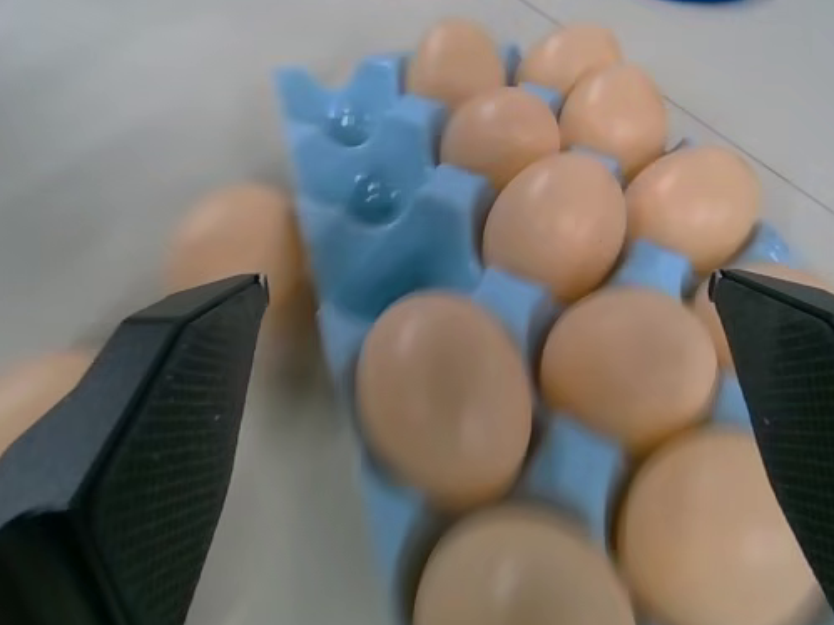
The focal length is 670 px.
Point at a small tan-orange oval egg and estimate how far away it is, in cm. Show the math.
Position in the image: (518, 575)
Opposite edges: (423, 574), (614, 574)
Apparent size = 614 - 423 = 191 px
Physical size: about 3.8 cm
Distance from the camera = focal length * physical size / apparent size = 670 * 3.8 / 191 = 13.3 cm
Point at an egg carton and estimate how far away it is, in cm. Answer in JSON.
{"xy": [395, 199], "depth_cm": 23.2}
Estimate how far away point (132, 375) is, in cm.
6.6
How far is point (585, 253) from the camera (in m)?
0.196
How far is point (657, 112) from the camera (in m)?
0.245
